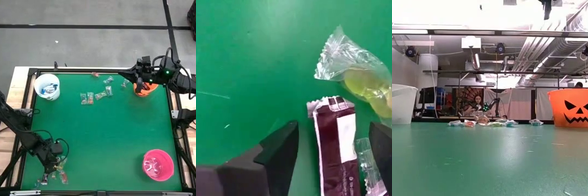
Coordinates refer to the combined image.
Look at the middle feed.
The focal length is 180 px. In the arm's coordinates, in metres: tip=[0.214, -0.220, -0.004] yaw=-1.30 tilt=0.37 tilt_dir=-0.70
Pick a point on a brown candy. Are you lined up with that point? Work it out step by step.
Brown candy: at (335, 144)
Spot straight below the gripper: (336, 130)
Gap right in the image: about -0.003 m
Gap up in the image: about -0.006 m
Image right, in the arm's axes = (cos(yaw), sin(yaw)) = (cos(-1.30), sin(-1.30)) = (0.267, -0.964)
Image up, in the arm's axes = (-sin(yaw), cos(yaw)) = (0.964, 0.267)
Move = gap right * image right + gap up * image up = -0.003 * (0.267, -0.964) + (-0.006) * (0.964, 0.267) = (-0.007, 0.001) m
New position = tip + move = (0.214, -0.220) + (-0.007, 0.001) = (0.207, -0.219) m
Distance to move = sqrt((-0.007)^2 + 0.001^2) = 0.007 m
Lined up (within 0.02 m)? 0.007 < 0.02, so yes
